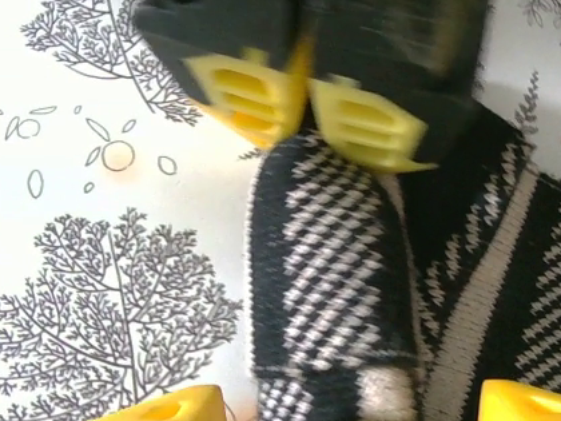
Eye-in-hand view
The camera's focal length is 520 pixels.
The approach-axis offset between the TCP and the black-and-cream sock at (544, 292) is 5.0 centimeters.
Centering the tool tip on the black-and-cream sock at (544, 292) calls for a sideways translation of 5.3 centimeters right.
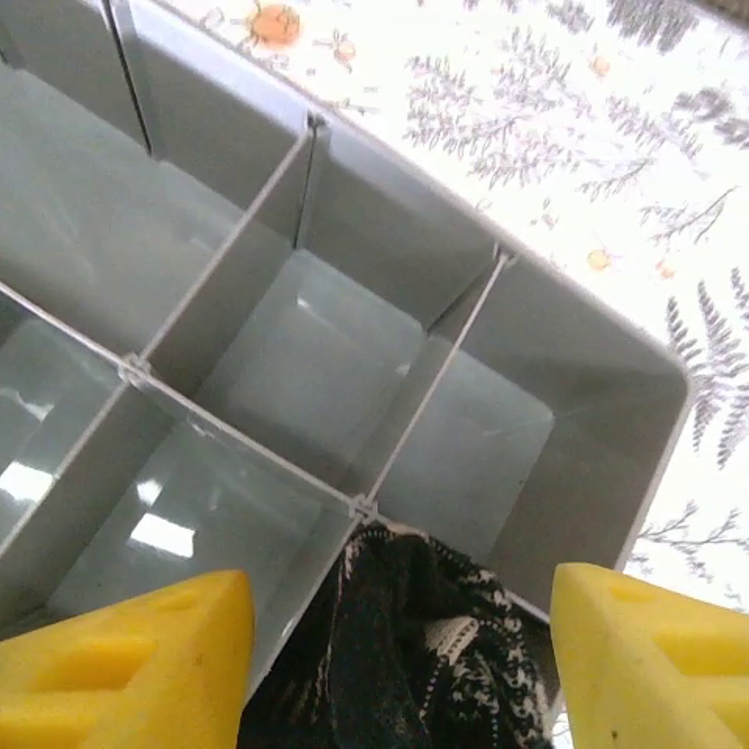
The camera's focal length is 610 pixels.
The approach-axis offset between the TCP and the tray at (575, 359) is 10.3 centimeters.
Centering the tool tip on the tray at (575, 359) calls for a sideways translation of 5.5 centimeters right.
